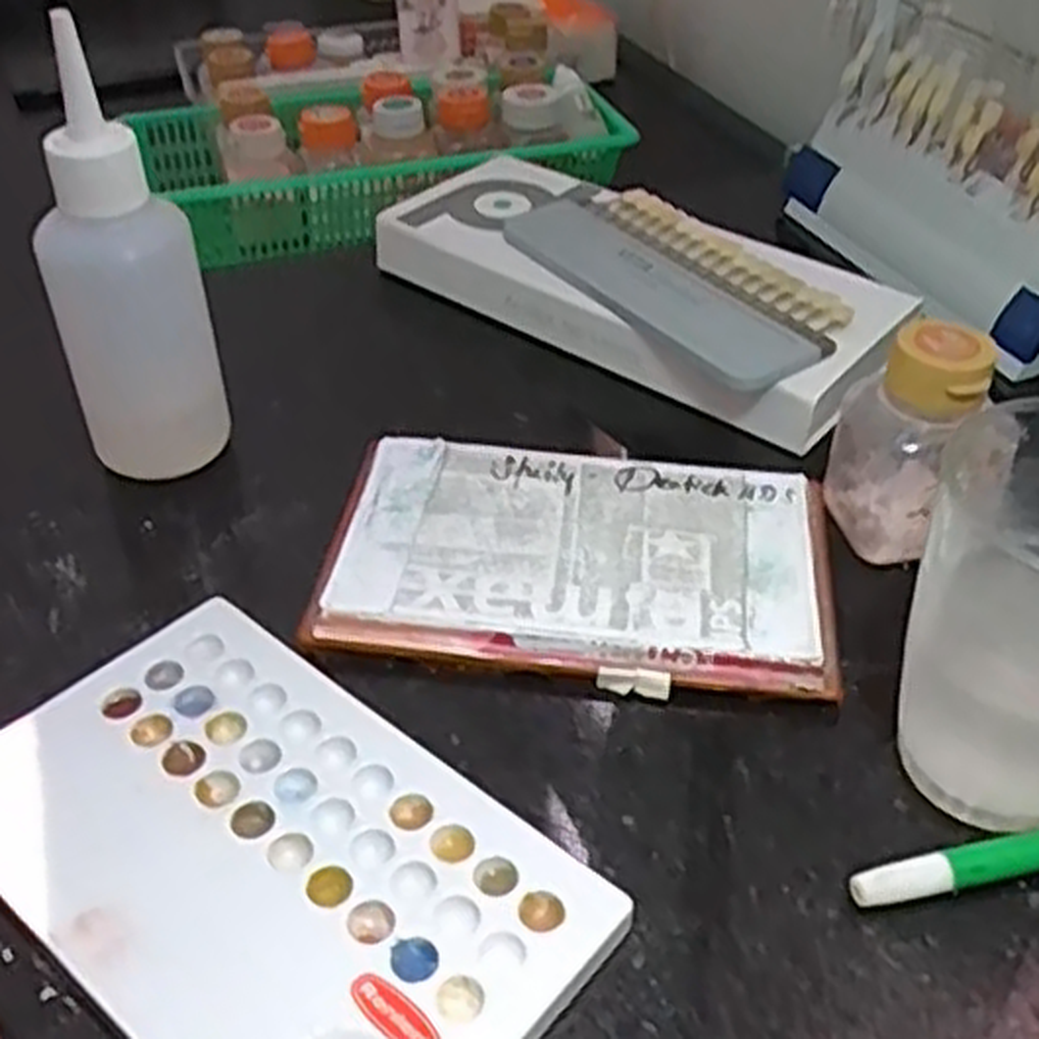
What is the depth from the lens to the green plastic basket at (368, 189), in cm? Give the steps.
Edges: (153, 192), (635, 127)
Physical size across the view ≈ 29.6 cm
Apparent size = √((635 - 153)² + (192 - 127)²) = 486 px
Focal length ≈ 1110 px
Distance from the camera = focal length × physical size / apparent size = 1110 × 29.6 / 486 = 67.6 cm
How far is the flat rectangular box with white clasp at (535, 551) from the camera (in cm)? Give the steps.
Edges: (326, 554), (835, 602)
Physical size across the view ≈ 15.7 cm
Apparent size = √((835 - 326)² + (602 - 554)²) = 511 px
Distance from the camera = focal length × physical size / apparent size = 1110 × 15.7 / 511 = 34.1 cm
